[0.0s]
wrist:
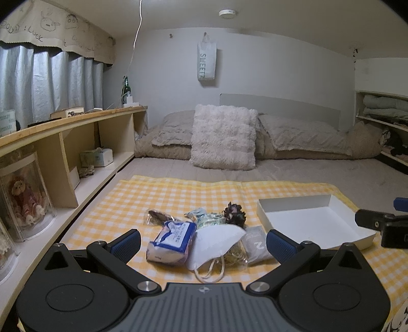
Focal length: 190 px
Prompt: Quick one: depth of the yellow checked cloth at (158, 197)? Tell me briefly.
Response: 27.1 in.

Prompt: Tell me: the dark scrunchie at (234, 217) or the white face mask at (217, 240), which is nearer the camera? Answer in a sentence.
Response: The nearer one is the white face mask.

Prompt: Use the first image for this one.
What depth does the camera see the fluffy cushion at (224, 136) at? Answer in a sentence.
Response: I'd say 38.4 in.

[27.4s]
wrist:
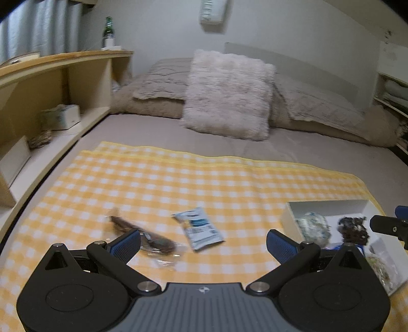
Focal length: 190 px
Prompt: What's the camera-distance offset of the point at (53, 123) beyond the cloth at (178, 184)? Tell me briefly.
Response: By about 3.0 in.

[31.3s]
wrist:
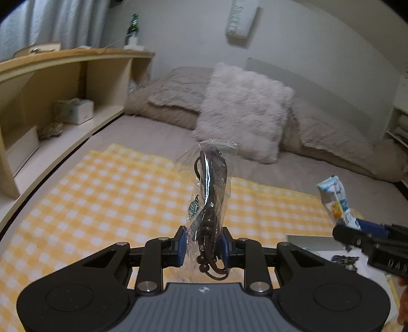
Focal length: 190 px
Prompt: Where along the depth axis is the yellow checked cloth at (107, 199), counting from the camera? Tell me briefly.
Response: About 15.3 in from the camera.

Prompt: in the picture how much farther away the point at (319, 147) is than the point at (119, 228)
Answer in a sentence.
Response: The point at (319, 147) sits 19.8 in further back.

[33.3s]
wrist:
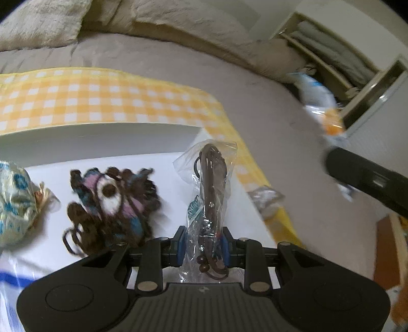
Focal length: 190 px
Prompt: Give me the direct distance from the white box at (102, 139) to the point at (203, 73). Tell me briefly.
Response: 18.5 in

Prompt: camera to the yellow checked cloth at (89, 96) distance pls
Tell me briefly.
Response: 9.6 in from the camera.

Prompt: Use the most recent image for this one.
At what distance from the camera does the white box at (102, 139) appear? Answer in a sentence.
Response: It's about 7.3 in away.

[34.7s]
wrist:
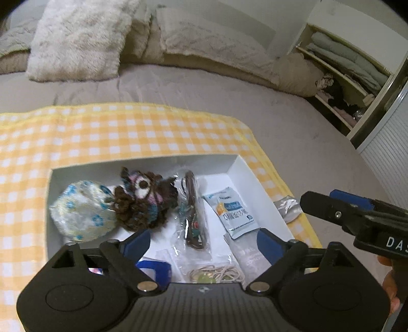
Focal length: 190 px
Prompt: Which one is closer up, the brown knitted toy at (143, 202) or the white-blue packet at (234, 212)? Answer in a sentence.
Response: The brown knitted toy is nearer the lens.

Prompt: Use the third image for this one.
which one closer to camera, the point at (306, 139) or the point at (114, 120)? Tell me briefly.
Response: Closer: the point at (114, 120)

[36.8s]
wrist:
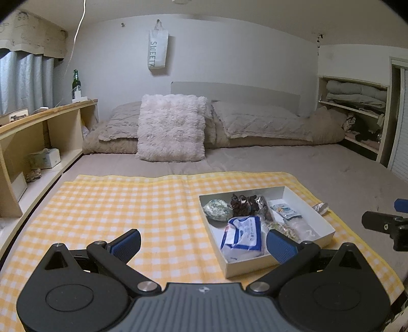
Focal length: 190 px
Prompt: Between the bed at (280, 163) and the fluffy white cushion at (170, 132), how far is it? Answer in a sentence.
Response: My estimate is 23.1 in.

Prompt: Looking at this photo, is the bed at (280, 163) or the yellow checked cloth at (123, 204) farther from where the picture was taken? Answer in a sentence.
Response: The farther one is the bed.

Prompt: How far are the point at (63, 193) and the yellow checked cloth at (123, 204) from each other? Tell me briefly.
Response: Best guess: 10.4 in.

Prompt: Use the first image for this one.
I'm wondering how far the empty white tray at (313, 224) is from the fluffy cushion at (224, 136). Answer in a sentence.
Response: I'd say 25.2 in.

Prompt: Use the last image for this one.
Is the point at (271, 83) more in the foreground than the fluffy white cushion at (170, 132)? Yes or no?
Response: No

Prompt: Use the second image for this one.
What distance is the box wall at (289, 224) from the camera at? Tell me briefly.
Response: 13.7 in, roughly.

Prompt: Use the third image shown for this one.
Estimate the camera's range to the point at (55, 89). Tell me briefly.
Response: Estimated at 20.5 in.

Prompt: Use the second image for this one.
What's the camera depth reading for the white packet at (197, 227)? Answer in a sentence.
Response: I'd estimate 13.9 in.

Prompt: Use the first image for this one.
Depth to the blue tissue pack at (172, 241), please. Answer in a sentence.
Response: That's 14.8 in.

